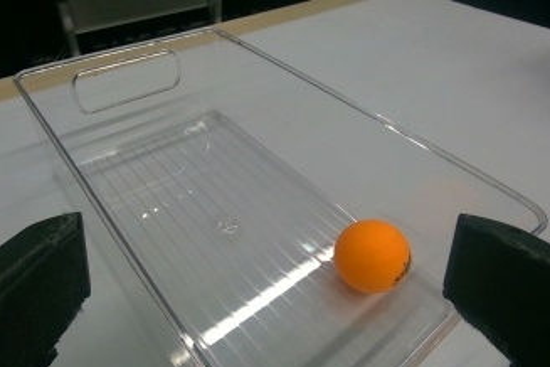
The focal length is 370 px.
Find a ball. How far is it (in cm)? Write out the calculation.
Location: (374, 255)
Edge pixels: (345, 229), (397, 282)
Apparent size = √((397 − 345)² + (282 − 229)²) = 74 px
True size ≈ 3.8 cm
Depth = focal length × true size ÷ apparent size = 370 × 3.8 ÷ 74 = 19.0 cm
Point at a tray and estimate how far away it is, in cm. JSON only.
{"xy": [130, 79], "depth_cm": 39.7}
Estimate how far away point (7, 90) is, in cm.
41.0
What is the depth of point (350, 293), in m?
0.22
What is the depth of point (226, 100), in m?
0.37
